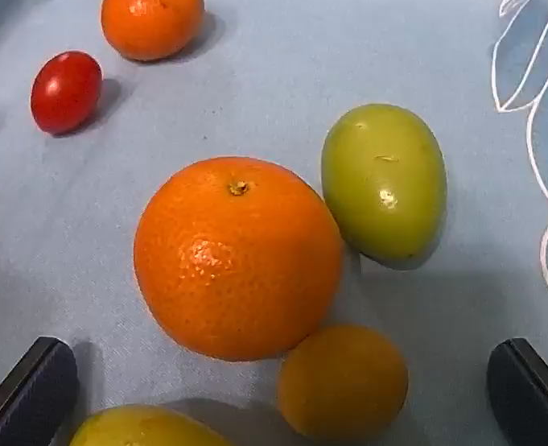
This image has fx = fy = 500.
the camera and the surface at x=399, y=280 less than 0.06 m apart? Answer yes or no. No
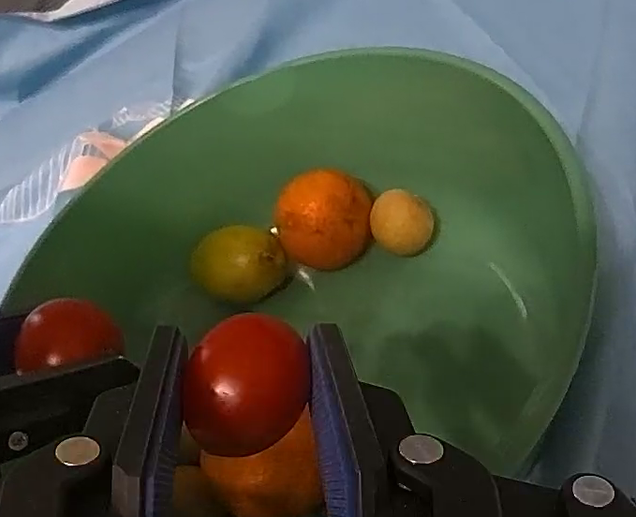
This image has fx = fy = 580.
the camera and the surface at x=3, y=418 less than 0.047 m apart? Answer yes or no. No
